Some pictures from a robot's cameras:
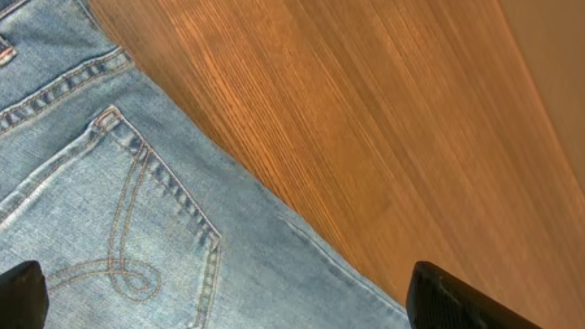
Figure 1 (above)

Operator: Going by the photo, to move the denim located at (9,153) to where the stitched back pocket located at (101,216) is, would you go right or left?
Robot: right
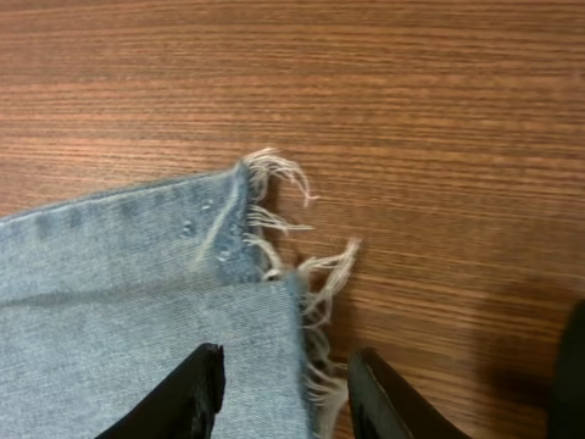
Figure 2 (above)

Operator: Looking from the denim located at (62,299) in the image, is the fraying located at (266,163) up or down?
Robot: up
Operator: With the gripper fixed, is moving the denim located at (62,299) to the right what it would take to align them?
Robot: Yep.
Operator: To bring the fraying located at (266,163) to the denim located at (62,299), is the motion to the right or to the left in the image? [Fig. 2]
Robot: left
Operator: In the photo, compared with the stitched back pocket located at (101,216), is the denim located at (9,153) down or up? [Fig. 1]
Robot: up
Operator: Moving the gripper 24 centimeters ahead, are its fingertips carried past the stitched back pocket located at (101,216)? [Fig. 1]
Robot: Yep.
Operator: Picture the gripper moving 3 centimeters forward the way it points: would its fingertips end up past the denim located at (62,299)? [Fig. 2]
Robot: Nope.
